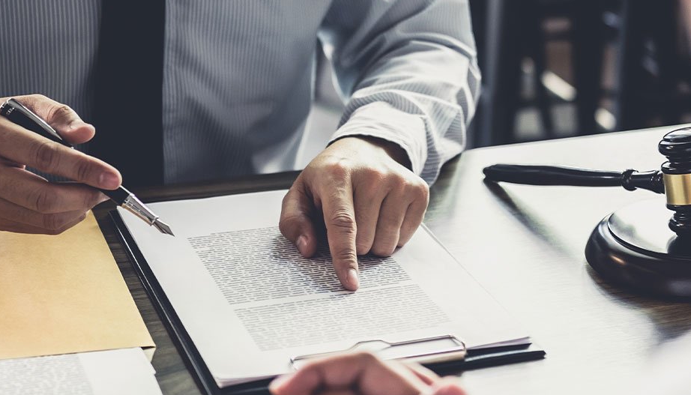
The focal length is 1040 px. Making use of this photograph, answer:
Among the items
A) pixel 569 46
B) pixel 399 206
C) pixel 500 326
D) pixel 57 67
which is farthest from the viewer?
pixel 569 46

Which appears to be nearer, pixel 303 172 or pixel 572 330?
pixel 572 330

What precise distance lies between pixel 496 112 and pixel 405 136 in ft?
7.34

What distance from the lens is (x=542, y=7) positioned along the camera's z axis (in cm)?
371

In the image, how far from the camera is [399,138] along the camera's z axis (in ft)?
4.14

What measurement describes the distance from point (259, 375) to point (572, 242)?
0.43 meters

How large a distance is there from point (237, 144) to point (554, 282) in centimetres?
67

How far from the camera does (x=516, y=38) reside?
339 centimetres

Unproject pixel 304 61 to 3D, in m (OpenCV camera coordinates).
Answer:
(-0.06, -0.21, 1.59)

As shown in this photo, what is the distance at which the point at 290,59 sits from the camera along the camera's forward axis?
1555 mm

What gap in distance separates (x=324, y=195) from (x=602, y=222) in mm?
292

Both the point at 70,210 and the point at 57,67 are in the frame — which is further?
the point at 57,67

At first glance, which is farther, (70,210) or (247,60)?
(247,60)

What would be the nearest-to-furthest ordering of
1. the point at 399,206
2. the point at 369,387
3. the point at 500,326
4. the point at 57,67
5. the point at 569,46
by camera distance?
the point at 369,387
the point at 500,326
the point at 399,206
the point at 57,67
the point at 569,46

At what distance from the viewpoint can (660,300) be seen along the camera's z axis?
981 mm

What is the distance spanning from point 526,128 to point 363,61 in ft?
9.03

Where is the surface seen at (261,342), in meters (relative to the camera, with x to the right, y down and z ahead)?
(-0.07, 0.12, 0.88)

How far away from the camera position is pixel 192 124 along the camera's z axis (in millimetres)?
1507

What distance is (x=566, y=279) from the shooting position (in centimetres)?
103

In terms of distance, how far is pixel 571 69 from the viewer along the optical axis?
4529 mm

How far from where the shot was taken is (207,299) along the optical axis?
0.97 metres

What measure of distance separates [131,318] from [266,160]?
27.9 inches

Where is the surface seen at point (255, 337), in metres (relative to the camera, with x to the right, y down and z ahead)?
(-0.08, 0.12, 0.89)
